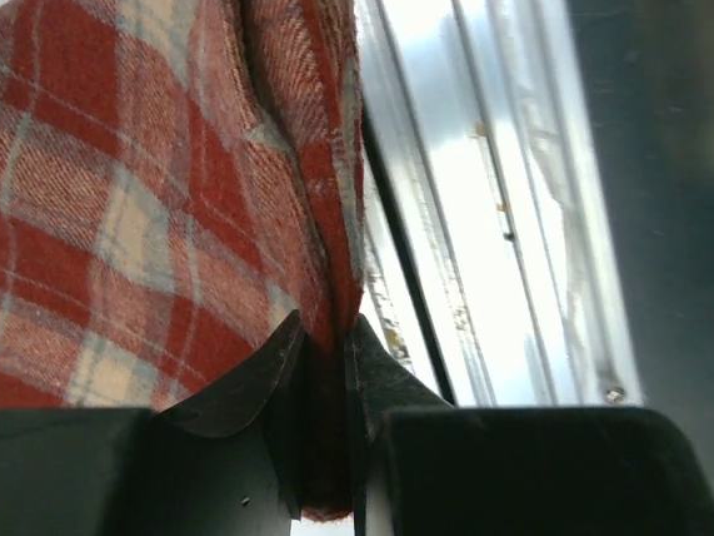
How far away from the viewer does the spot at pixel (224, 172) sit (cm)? Maybe 16.3 cm.
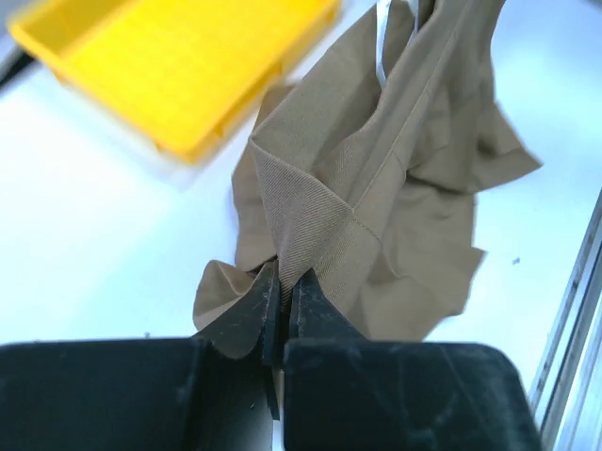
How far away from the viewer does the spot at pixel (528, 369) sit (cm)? Maybe 41.4 cm.
